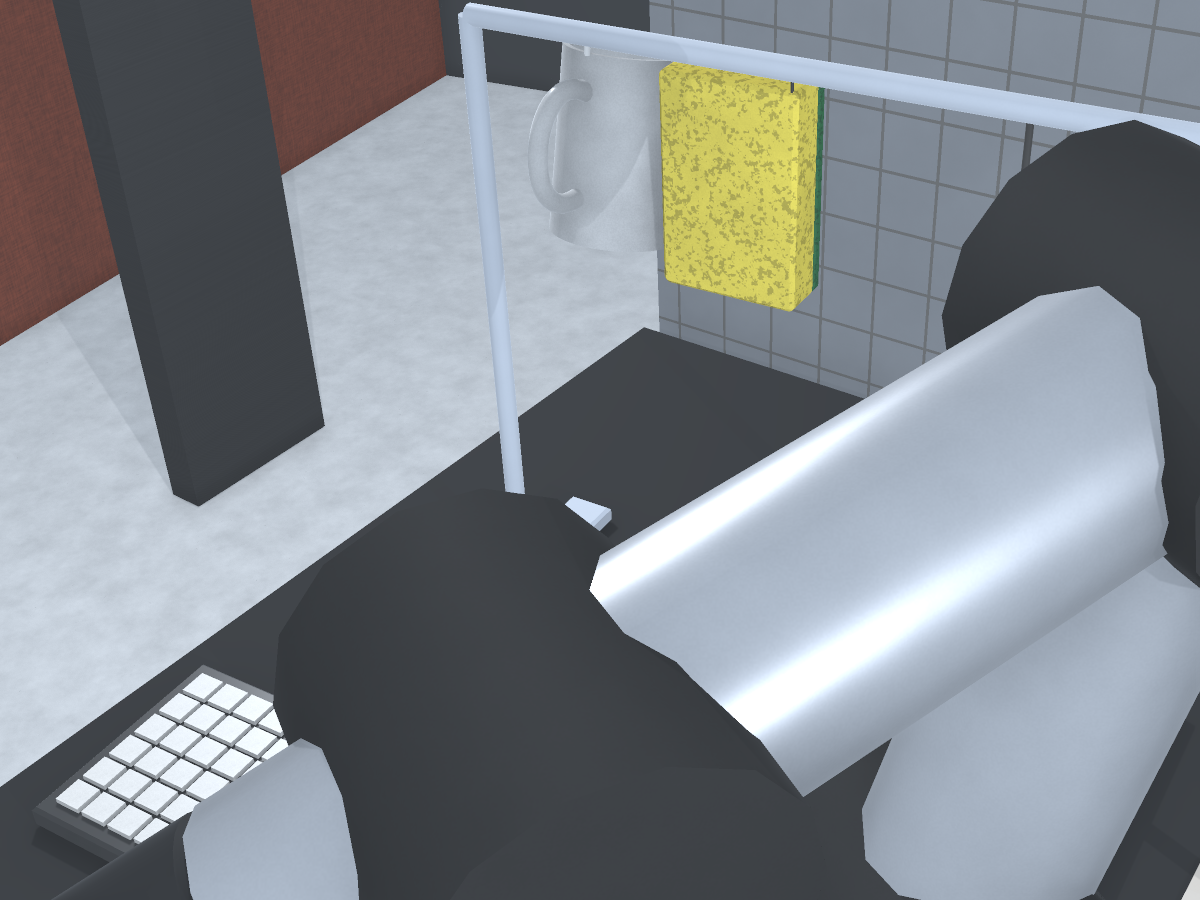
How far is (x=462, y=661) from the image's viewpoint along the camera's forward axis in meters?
0.33

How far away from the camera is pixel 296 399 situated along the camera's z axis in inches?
106.64

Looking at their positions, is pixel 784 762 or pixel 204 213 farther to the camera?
pixel 204 213

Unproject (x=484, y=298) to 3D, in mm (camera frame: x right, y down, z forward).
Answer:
(-233, -305, 3164)

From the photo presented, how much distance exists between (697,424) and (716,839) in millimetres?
814

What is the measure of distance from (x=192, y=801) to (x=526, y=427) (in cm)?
40.6

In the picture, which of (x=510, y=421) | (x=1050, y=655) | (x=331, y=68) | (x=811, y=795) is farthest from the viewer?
(x=331, y=68)

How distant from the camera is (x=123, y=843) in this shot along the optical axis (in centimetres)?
80.2

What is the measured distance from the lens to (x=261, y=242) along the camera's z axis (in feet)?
8.30

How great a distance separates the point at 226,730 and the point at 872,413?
1.885ft

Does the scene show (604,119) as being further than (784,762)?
Yes

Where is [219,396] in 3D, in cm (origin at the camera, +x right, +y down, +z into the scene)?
(-62.1, -8.7, 256.1)

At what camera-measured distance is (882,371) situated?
1170mm

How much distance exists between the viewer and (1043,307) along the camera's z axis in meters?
0.40

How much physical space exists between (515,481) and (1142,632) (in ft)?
1.82

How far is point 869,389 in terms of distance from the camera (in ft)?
3.89

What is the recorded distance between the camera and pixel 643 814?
0.31m
